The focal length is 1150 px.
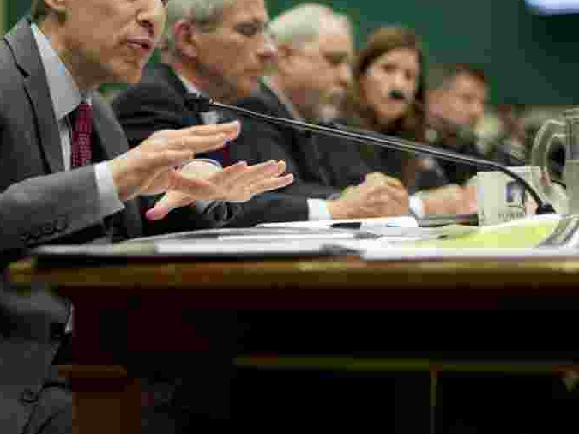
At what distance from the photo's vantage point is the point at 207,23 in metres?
2.93

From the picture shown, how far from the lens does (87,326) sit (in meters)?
1.10

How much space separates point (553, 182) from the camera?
2.44 m

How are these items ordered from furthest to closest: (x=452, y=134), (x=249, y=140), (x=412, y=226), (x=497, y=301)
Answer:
(x=452, y=134) > (x=249, y=140) > (x=412, y=226) > (x=497, y=301)

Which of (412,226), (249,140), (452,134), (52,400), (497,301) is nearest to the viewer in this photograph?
(497,301)

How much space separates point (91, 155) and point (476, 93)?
14.0 ft

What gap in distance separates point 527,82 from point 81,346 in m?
6.01

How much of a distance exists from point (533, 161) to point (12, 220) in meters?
1.18

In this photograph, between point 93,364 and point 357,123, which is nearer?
point 93,364

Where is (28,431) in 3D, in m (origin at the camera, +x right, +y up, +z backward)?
(-0.33, -0.27, -1.47)

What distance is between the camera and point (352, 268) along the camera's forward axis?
1023 mm

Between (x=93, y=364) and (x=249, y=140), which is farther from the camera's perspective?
(x=249, y=140)

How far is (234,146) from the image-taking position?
9.72ft

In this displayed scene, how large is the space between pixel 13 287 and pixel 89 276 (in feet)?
1.70

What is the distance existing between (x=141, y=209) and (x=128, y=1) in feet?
1.18

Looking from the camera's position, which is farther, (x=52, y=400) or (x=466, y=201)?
(x=466, y=201)

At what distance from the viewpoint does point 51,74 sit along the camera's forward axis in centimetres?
176

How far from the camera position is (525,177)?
2310mm

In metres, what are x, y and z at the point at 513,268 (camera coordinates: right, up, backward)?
(0.20, -0.04, -1.01)

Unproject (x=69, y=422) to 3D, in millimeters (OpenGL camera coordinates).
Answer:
(-282, -263, -1476)

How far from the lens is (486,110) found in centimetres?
671

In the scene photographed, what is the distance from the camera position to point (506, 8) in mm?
6867

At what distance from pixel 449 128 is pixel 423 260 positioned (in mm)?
3400
